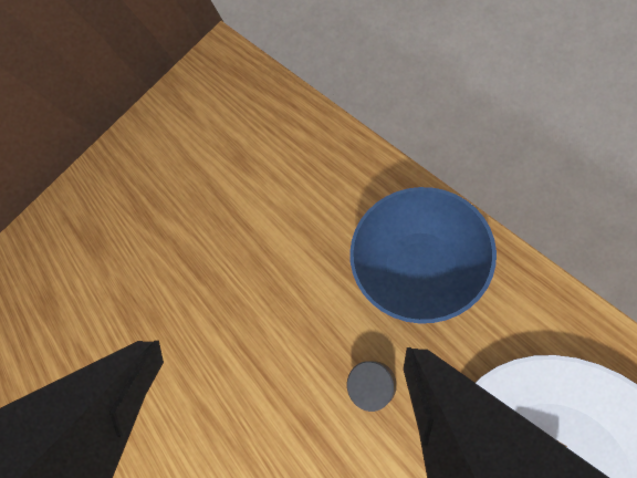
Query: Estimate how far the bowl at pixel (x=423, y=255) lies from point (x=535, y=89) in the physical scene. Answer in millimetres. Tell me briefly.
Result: Around 1093 mm.
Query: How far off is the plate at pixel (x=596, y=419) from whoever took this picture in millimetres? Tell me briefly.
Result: Maybe 259 mm.
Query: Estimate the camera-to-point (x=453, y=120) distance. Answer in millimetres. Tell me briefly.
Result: About 1167 mm.
